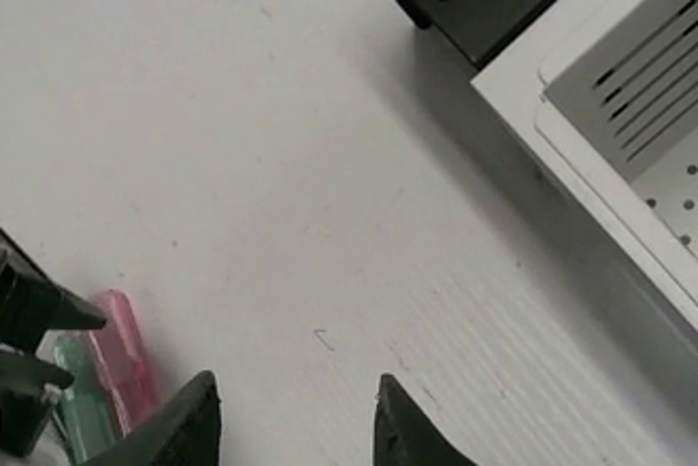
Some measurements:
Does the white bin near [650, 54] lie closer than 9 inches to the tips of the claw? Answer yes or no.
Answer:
yes
